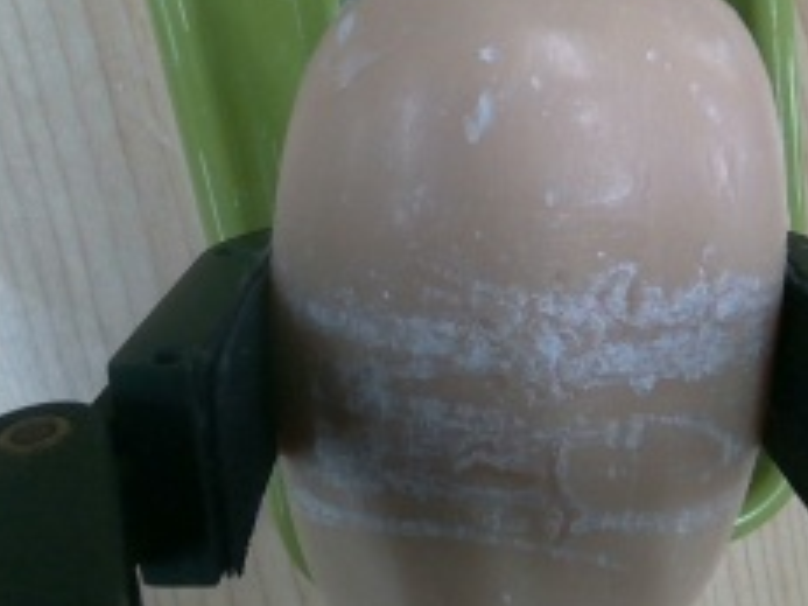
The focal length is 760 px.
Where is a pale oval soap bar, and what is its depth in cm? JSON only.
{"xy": [529, 236], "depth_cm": 6.5}
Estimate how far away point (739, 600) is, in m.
0.174
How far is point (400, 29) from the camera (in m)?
0.068
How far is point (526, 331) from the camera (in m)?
0.066
